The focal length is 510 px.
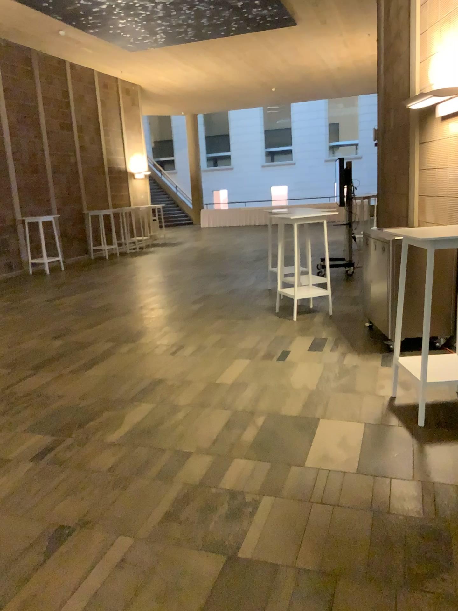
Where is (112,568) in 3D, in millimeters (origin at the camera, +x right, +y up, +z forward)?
(-481, -1117, 2119)

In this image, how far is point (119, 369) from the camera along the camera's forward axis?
4.45 meters

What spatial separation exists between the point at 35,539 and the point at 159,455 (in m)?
0.84

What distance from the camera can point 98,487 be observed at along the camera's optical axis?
272 centimetres

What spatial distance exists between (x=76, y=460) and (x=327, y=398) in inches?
68.4

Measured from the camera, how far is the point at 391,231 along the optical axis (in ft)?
10.9

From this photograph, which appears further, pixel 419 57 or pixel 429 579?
pixel 419 57

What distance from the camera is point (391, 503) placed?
244 cm

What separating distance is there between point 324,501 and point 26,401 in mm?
2471

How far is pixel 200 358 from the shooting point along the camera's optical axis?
4.66m

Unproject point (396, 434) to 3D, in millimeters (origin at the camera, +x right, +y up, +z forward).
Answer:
(1009, -814, 3066)

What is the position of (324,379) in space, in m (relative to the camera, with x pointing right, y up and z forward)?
(0.76, -0.63, 4.00)

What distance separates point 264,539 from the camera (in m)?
2.24

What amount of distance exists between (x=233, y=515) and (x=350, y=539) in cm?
54

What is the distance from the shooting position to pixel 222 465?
112 inches

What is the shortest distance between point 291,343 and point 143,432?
203 centimetres

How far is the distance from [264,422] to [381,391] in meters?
0.97

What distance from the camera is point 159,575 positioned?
6.77ft

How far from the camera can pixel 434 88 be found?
15.1 ft
